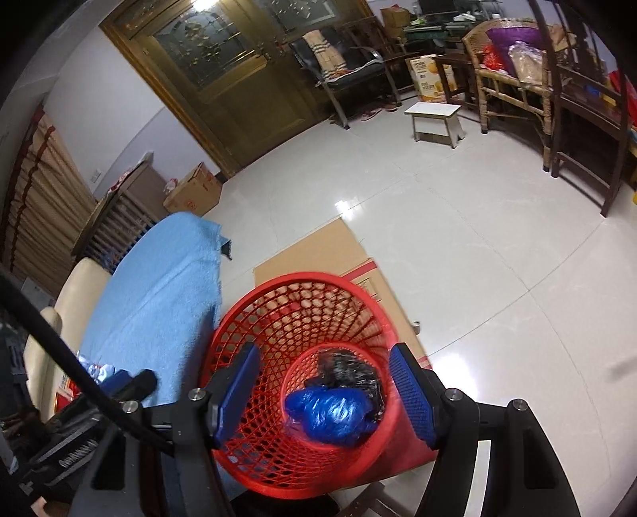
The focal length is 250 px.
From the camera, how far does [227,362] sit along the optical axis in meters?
0.29

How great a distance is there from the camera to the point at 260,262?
129.6 centimetres

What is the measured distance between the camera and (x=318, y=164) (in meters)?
1.62

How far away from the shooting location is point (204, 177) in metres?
2.05

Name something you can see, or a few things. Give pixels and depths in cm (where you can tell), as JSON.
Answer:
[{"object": "black bag", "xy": [349, 374], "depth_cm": 28.8}, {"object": "blue crumpled bag", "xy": [331, 414], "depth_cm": 23.6}, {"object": "red mesh basket", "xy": [255, 315]}]

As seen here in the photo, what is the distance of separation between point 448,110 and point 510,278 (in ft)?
3.21

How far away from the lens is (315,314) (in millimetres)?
321

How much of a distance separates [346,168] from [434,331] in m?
1.14

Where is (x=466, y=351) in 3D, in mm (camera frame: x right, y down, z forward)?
(432, 216, 622)

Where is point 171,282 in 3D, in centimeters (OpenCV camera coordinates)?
(-23.5, 0.3, 33.1)

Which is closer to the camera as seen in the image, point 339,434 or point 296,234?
point 339,434

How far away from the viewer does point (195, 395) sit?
0.233ft

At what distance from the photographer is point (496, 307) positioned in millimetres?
636

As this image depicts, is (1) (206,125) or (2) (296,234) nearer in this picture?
(2) (296,234)

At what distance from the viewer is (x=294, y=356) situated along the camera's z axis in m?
0.37

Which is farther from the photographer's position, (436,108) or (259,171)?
(259,171)

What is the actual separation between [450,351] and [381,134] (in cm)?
151.1

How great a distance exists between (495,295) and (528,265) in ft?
0.61
